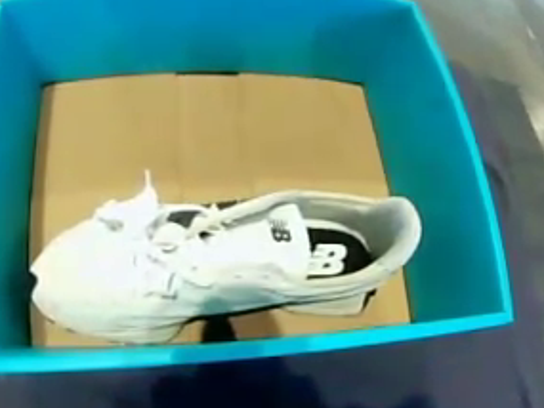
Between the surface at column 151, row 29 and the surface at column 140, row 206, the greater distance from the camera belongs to the surface at column 151, row 29.
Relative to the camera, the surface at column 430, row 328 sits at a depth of 8.8 inches.
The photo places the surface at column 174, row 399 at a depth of 11.7 inches.
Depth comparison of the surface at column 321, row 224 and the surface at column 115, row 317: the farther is the surface at column 321, row 224.
